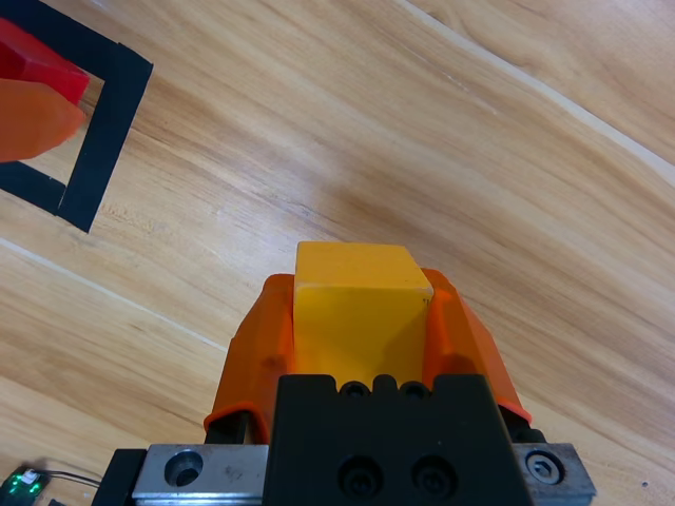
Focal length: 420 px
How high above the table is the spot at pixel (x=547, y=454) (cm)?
16.4 cm.
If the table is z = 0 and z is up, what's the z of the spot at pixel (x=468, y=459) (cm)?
17.6 cm.
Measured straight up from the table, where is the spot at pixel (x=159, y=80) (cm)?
0.0 cm.
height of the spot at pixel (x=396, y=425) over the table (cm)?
17.0 cm.
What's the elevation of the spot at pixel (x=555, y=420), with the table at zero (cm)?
0.0 cm.
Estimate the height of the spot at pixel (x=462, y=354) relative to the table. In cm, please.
14.0 cm.
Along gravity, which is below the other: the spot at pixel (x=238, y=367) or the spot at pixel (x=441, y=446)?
The spot at pixel (x=238, y=367).
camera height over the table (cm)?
23.0 cm.
